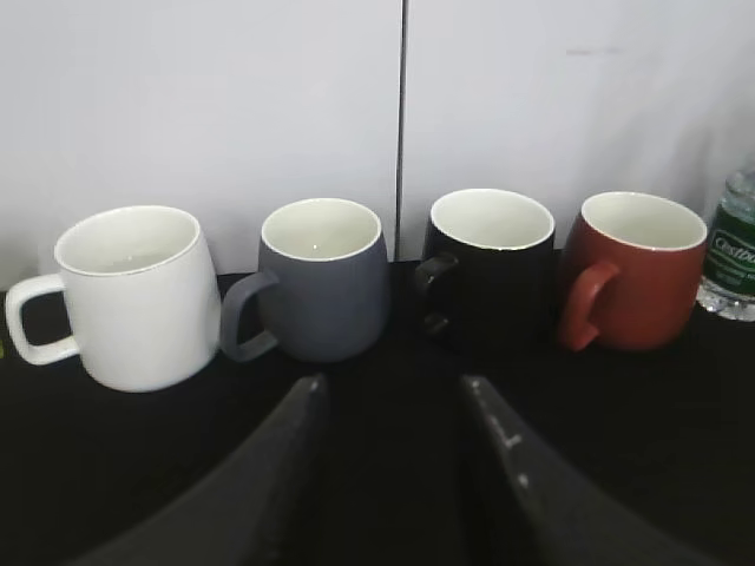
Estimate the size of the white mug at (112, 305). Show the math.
Physical size ≈ 10.2 cm
Edge pixels: (94, 216), (129, 390)
Size in pixels = √((129 - 94)² + (390 - 216)²) = 177 px
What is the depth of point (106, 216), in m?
0.34
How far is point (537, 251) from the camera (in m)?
0.33
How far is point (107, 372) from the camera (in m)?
0.32
